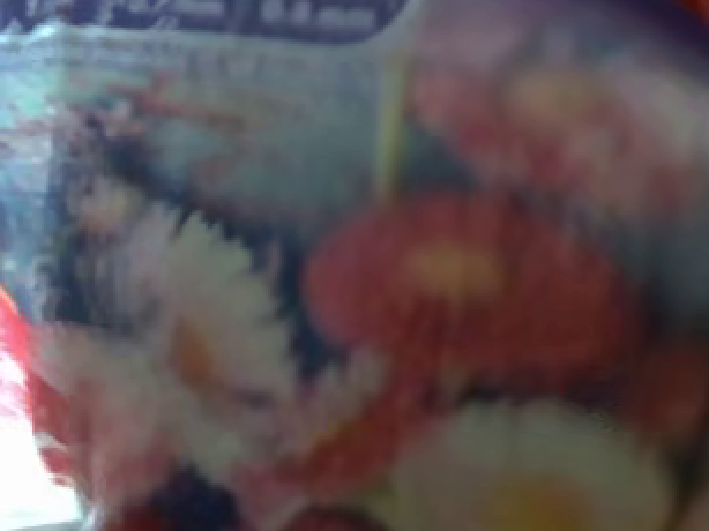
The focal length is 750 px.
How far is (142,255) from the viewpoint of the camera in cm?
6.0

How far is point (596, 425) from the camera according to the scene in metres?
0.06

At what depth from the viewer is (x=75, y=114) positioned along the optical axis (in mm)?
60

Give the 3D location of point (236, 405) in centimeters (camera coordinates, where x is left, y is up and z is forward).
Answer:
(0.9, -1.1, 5.9)

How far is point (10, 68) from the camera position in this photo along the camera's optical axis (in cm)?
6.1

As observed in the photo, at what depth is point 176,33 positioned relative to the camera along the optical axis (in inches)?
2.24

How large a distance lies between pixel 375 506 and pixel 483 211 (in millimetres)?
24

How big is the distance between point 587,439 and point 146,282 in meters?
0.04

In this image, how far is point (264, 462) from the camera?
0.191 feet

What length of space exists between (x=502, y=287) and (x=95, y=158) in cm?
3.4

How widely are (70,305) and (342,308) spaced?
0.93 inches

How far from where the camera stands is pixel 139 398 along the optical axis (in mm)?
60

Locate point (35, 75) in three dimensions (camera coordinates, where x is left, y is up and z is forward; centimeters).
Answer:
(2.6, 1.6, 6.0)

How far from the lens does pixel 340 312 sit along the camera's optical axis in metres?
0.06

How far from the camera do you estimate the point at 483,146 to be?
0.178ft

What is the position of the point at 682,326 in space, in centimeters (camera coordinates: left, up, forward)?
(-2.5, -0.5, 5.8)

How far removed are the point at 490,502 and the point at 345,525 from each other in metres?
0.01

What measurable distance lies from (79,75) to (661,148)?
45 millimetres
